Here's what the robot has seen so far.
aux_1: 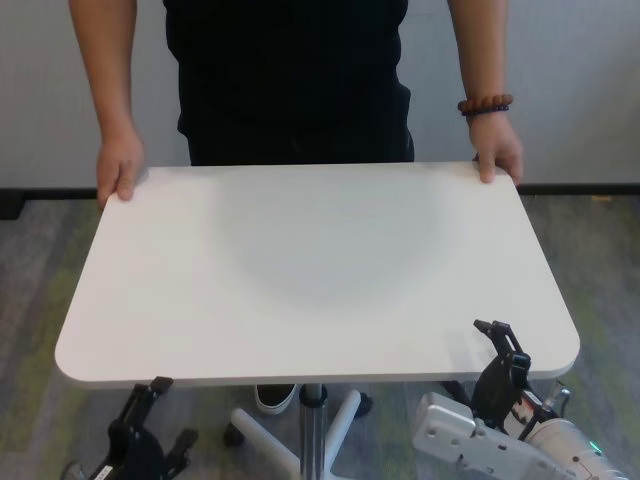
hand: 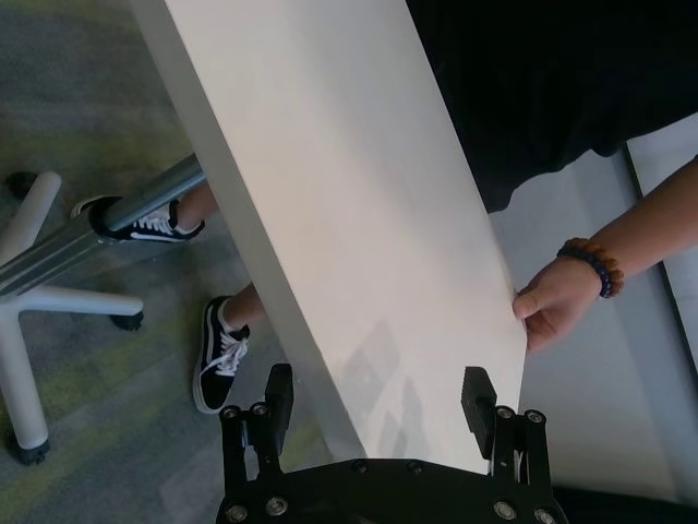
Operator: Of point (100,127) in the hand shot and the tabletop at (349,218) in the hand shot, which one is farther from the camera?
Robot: point (100,127) in the hand shot
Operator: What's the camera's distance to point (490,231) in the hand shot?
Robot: 486 mm
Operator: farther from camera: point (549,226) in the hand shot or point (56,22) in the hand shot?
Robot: point (549,226) in the hand shot
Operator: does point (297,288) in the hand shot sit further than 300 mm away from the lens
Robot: no
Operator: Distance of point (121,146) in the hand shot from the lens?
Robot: 1042 mm
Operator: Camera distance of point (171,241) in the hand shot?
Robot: 1053 mm
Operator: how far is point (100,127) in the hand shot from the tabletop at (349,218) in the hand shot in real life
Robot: 1040 mm
